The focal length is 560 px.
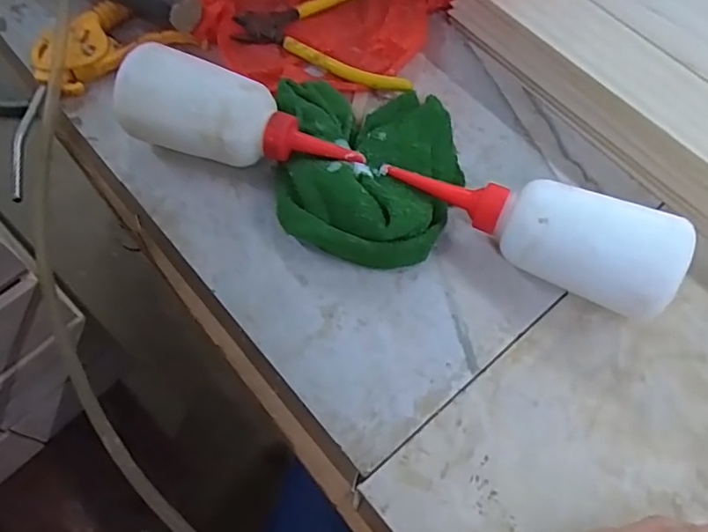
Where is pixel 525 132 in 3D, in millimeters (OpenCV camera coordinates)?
(125, -98, 411)

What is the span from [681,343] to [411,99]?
0.236 metres

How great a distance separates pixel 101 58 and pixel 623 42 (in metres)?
0.374

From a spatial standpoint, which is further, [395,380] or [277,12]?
[277,12]

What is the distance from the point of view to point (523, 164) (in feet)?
1.310

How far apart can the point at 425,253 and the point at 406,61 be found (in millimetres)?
167

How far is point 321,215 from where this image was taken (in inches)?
13.56

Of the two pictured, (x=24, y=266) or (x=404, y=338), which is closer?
(x=404, y=338)

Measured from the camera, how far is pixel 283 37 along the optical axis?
0.433 m

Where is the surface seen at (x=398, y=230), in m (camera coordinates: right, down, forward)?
(0.027, -0.021, 0.336)

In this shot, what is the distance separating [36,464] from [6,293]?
0.709 feet

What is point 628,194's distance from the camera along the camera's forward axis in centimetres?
39.2

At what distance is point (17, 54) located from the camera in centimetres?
44.7

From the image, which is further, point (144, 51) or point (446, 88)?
point (446, 88)

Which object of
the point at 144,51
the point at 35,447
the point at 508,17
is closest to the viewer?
the point at 144,51

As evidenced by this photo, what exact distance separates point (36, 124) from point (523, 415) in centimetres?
38.7

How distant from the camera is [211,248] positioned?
35.8 cm

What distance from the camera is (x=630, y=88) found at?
1.193 ft

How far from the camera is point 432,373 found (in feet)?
1.068

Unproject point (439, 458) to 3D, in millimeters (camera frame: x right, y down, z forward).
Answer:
(46, 104, 304)

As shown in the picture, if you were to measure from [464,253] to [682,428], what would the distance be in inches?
6.19

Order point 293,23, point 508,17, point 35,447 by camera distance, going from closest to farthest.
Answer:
point 508,17
point 293,23
point 35,447

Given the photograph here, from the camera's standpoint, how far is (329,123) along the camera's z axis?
14.66 inches
